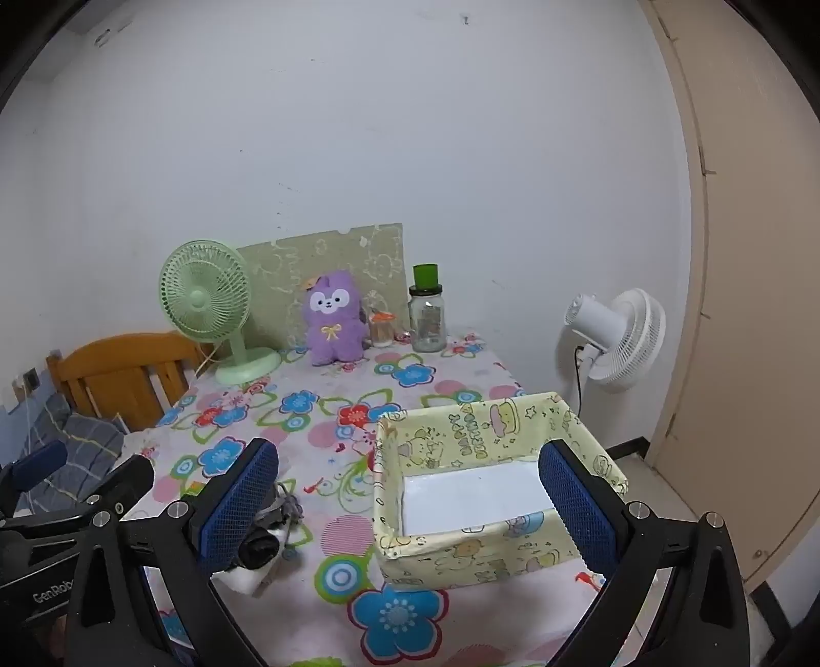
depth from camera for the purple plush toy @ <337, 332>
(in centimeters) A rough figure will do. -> 67 centimeters.
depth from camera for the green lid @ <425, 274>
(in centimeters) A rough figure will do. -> 64 centimeters.
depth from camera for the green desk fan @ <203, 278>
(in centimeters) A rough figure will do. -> 50 centimeters.
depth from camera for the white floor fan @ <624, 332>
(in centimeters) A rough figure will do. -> 65 centimeters.
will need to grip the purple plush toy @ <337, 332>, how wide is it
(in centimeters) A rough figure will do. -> 12 centimeters.
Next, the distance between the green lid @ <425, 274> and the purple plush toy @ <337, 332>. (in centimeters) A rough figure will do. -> 22 centimeters.
